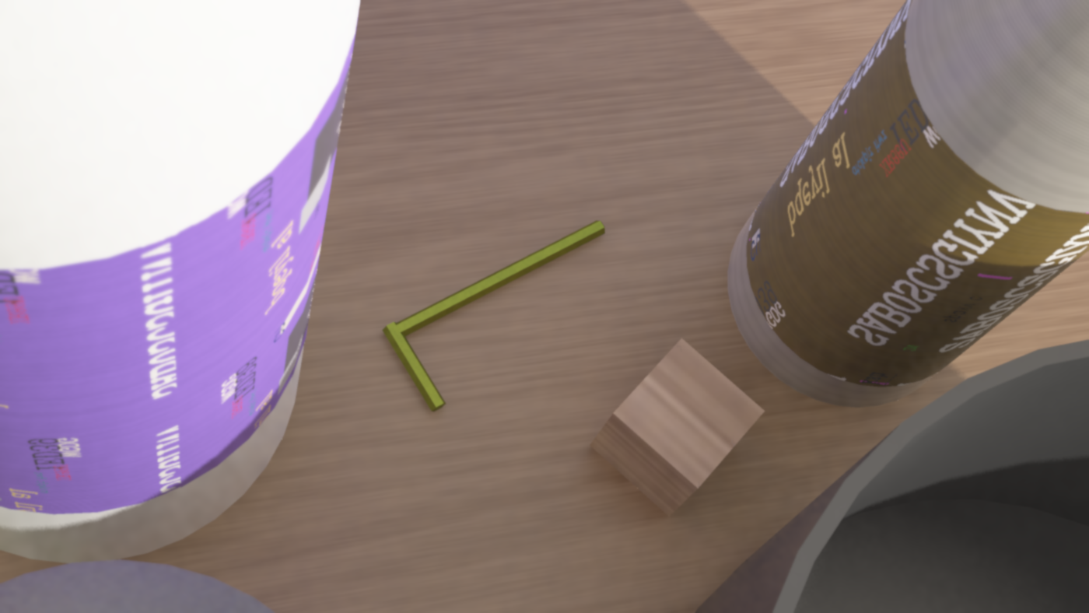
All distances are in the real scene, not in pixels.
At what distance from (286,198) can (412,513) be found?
14.4 cm

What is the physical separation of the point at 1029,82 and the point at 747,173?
14.0 centimetres

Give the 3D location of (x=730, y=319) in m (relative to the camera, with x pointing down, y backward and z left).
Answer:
(0.003, -0.386, -0.043)

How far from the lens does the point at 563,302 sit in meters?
0.380

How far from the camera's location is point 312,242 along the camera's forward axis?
0.261 m

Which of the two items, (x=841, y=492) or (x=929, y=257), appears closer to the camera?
(x=841, y=492)

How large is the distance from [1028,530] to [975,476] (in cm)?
2.7

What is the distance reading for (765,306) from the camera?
1.211ft

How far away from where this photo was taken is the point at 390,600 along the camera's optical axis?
34.8 centimetres

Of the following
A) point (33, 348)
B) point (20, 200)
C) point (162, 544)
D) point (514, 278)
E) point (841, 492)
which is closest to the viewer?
point (20, 200)

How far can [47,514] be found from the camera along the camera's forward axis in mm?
303

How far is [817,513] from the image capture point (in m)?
0.275

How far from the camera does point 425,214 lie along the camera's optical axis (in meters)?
0.382

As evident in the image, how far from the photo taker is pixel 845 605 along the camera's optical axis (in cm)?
36.0

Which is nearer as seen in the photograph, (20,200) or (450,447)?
(20,200)

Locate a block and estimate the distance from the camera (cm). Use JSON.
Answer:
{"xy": [676, 427], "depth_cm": 34.9}

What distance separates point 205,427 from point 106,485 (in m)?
0.021

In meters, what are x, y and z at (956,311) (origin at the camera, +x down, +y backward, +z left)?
(0.001, -0.328, -0.080)
